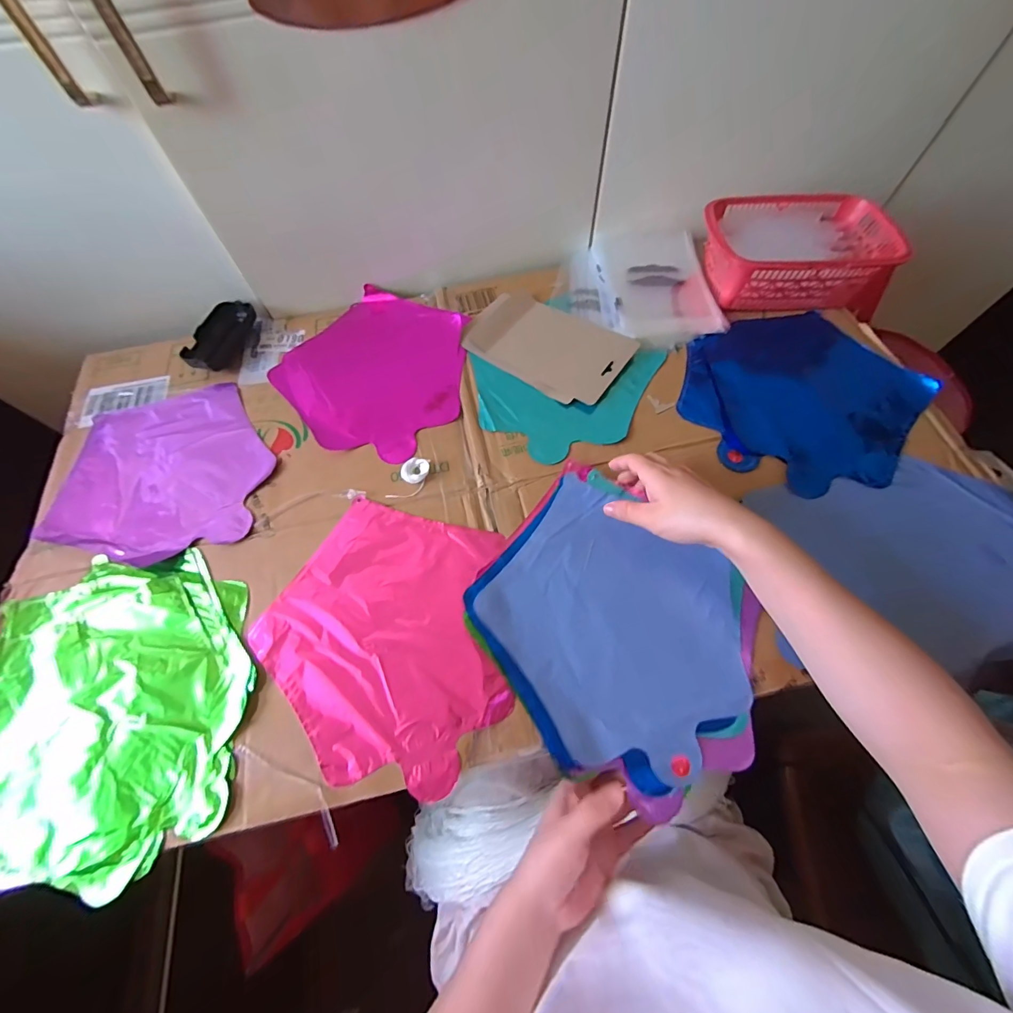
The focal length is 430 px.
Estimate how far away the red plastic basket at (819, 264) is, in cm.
54.5
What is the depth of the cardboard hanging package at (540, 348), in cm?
52.8
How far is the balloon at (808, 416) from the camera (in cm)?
48.4
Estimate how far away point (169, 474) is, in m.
0.468
